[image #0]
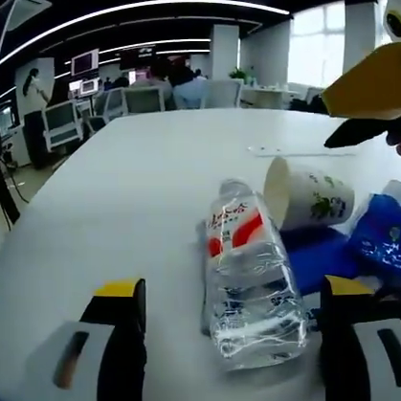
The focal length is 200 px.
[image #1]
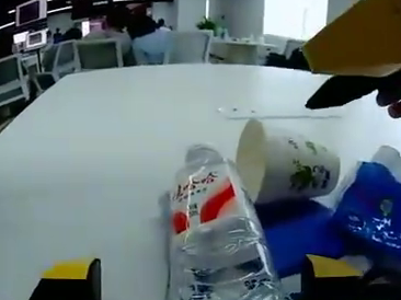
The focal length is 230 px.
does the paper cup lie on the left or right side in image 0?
right
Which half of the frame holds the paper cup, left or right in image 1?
right
